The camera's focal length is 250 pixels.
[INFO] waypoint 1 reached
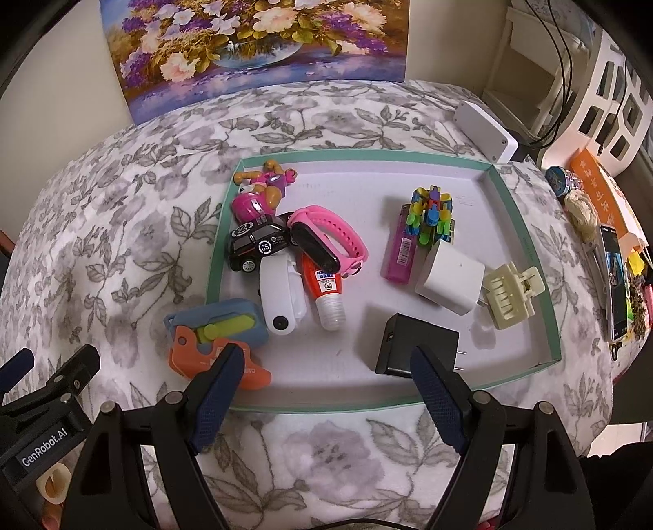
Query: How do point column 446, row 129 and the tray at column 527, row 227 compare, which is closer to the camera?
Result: The tray at column 527, row 227
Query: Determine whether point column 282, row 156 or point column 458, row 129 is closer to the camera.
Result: Point column 282, row 156
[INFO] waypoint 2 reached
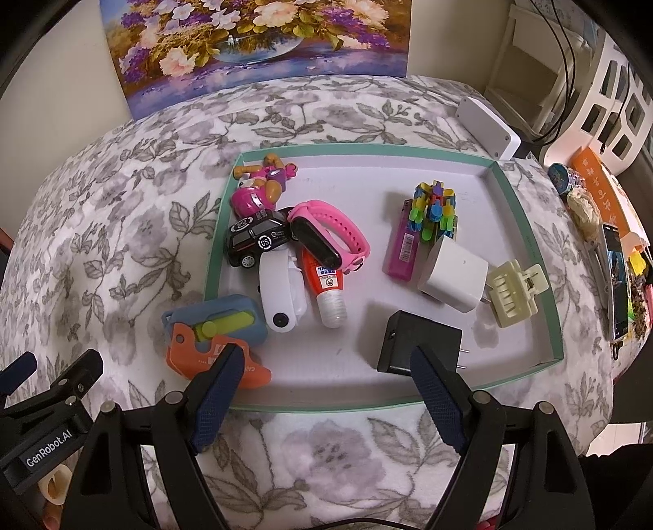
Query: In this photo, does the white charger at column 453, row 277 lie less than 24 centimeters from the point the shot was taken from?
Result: Yes
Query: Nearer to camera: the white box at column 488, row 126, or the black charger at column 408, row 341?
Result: The black charger
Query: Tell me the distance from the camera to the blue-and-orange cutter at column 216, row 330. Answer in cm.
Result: Around 15 centimeters
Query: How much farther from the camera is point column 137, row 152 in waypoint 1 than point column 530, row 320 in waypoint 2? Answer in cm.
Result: 13 centimeters
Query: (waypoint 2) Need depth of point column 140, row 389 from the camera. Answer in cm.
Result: Around 16 centimeters
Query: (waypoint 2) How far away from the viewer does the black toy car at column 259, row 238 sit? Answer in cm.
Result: Around 18 centimeters
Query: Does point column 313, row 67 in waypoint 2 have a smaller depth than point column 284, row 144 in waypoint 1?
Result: No
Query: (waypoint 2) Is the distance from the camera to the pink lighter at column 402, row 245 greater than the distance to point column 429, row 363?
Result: Yes
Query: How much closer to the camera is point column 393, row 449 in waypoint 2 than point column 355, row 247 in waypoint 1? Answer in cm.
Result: 6 centimeters
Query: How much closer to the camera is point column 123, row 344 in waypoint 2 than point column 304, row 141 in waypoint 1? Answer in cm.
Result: 10 centimeters
